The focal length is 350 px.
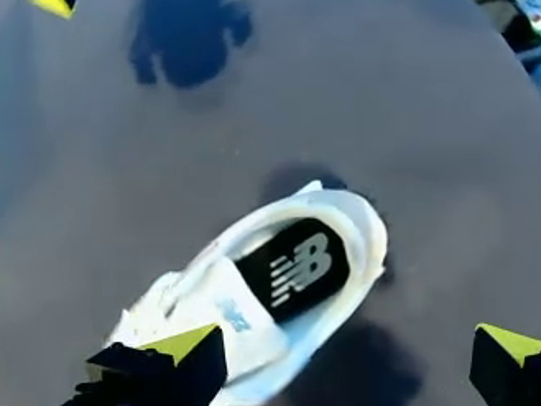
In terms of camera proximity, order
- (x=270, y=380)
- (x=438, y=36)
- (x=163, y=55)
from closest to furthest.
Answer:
1. (x=270, y=380)
2. (x=438, y=36)
3. (x=163, y=55)

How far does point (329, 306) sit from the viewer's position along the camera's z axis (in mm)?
211

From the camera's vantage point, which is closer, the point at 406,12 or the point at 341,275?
the point at 341,275

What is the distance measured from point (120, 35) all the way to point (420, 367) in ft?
1.508

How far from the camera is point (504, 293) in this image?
10.17 inches

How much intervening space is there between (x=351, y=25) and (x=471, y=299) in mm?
287

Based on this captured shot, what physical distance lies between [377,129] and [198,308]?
0.209 metres

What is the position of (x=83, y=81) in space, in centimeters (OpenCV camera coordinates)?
(-22.2, -13.3, 34.0)

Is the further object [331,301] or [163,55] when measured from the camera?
[163,55]

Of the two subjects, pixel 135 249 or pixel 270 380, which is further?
pixel 135 249

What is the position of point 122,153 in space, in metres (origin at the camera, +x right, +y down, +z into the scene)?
(-0.148, -0.047, 0.320)

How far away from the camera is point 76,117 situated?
0.335 meters

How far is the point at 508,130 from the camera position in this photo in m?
0.273

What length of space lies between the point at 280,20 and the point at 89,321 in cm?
35.5

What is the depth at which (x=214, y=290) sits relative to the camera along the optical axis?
0.199 m

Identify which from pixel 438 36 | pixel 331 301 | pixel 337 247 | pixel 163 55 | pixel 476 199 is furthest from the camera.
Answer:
pixel 163 55

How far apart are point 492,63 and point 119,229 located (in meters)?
0.406

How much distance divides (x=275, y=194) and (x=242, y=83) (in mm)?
110

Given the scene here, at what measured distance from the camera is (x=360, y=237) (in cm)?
16.9

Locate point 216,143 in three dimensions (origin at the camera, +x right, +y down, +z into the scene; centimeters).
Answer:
(-5.0, -5.2, 30.8)

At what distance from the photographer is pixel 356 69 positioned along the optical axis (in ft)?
0.981

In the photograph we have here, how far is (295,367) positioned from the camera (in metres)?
0.184

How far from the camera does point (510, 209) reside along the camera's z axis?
0.266 meters
